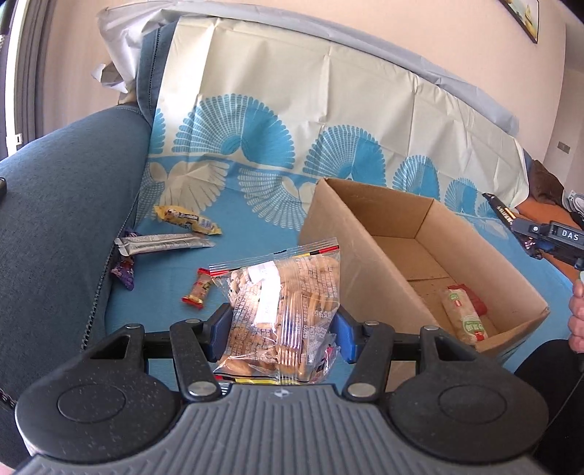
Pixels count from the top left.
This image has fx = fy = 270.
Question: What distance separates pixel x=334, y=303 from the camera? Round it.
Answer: 14 cm

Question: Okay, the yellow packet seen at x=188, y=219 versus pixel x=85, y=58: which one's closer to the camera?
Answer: the yellow packet seen at x=188, y=219

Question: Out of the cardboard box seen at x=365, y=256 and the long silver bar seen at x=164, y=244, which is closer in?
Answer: the cardboard box

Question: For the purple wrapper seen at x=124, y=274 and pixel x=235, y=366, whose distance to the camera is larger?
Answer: the purple wrapper seen at x=124, y=274

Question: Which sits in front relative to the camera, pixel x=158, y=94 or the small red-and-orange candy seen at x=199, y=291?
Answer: the small red-and-orange candy seen at x=199, y=291

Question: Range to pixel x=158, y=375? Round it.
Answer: 21 cm

